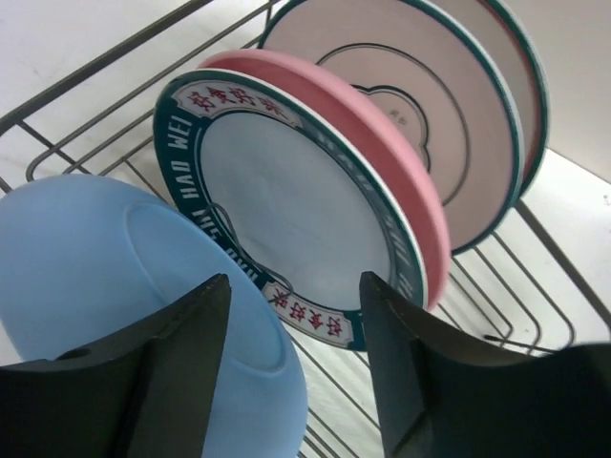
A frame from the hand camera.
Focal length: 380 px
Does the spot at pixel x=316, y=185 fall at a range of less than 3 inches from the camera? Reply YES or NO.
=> NO
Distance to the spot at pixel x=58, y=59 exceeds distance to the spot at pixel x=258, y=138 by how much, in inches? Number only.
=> 3.6
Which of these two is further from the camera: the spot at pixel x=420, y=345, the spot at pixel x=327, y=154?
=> spot at pixel x=327, y=154
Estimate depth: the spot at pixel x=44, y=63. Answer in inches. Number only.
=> 11.7
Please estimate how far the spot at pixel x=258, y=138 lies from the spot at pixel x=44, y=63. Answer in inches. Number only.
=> 8.7
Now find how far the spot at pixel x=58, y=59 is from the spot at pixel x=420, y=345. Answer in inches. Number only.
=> 14.1
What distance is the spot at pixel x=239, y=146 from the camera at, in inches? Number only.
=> 8.9
